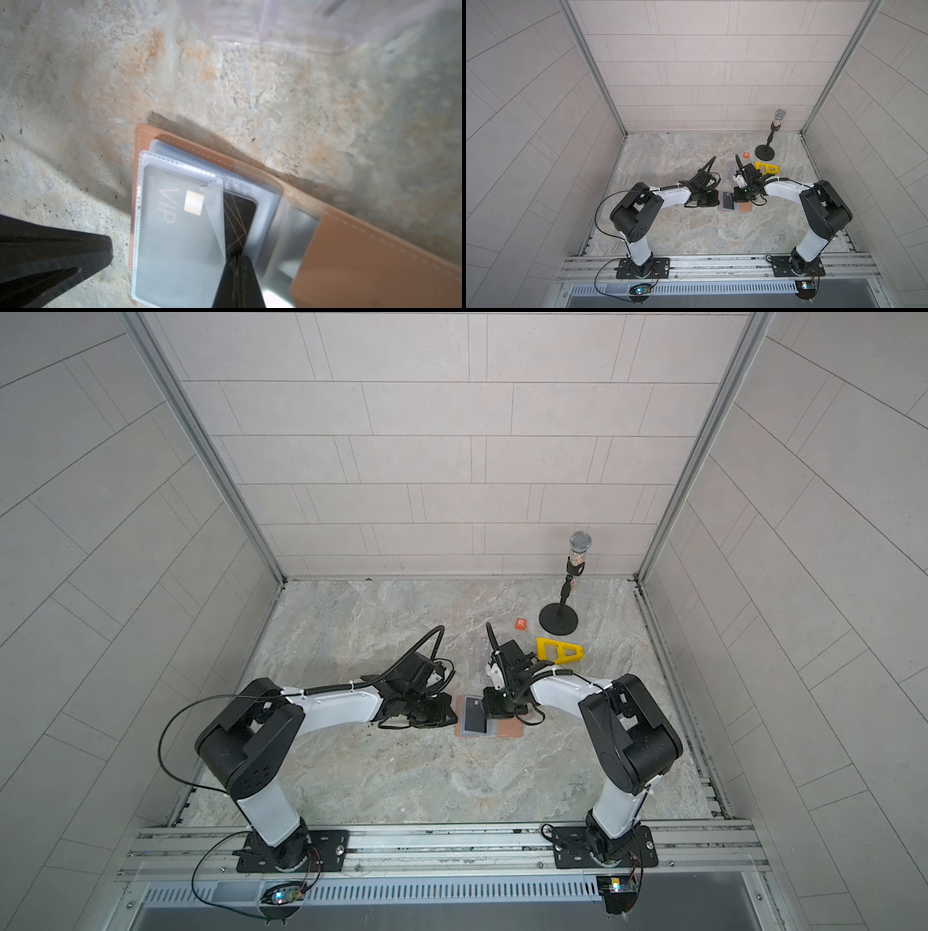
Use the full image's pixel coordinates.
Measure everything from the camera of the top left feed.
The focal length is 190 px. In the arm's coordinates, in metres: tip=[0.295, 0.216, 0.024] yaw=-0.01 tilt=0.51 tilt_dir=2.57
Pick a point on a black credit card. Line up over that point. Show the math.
Black credit card: at (238, 211)
Where the gripper would land: (243, 255)
Gap right in the image ≈ -0.002 m
Gap up in the image ≈ 0.025 m
Image right, in the arm's axes = (cos(yaw), sin(yaw)) = (cos(-0.01), sin(-0.01)) = (1.000, -0.010)
Image up, in the arm's axes = (-sin(yaw), cos(yaw)) = (0.010, 1.000)
Move = gap right · image right + gap up · image up = -0.002 · (1.000, -0.010) + 0.025 · (0.010, 1.000) = (-0.002, 0.025) m
Goal = tip + move = (0.295, 0.216) + (-0.002, 0.025) = (0.293, 0.241) m
Length of the move = √((-0.002)² + 0.025²) = 0.025 m
Lined up to begin with (within 0.02 m)? 0.025 ≥ 0.02, so no
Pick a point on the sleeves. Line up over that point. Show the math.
Sleeves: at (173, 248)
Where the gripper would land: (243, 255)
Gap right in the image ≈ -0.045 m
Gap up in the image ≈ -0.006 m (as if seen from straight overhead; perspective puts the point's pixel above the landing spot)
Image right, in the arm's axes = (cos(yaw), sin(yaw)) = (cos(-0.01), sin(-0.01)) = (1.000, -0.010)
Image up, in the arm's axes = (-sin(yaw), cos(yaw)) = (0.010, 1.000)
Move = gap right · image right + gap up · image up = -0.045 · (1.000, -0.010) + (-0.006) · (0.010, 1.000) = (-0.045, -0.006) m
Goal = tip + move = (0.295, 0.216) + (-0.045, -0.006) = (0.250, 0.210) m
Length of the move = √((-0.045)² + (-0.006)²) = 0.045 m
Lined up to begin with (within 0.02 m)? 0.045 ≥ 0.02, so no
